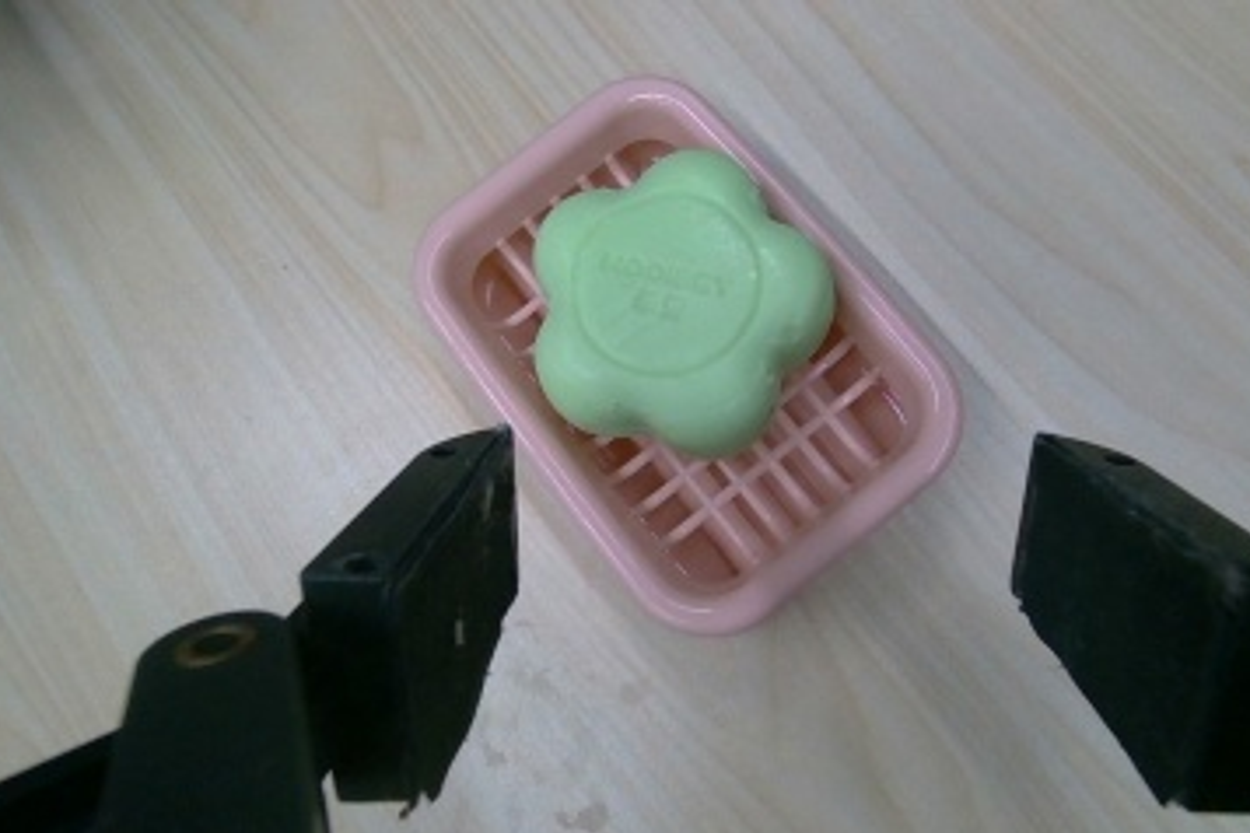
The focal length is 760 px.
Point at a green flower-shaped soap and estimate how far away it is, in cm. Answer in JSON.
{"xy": [681, 302], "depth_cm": 15.3}
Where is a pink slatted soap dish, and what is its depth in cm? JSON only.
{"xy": [859, 488], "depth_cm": 16.8}
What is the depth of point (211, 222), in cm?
22.9
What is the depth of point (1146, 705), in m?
0.075
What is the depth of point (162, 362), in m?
0.222
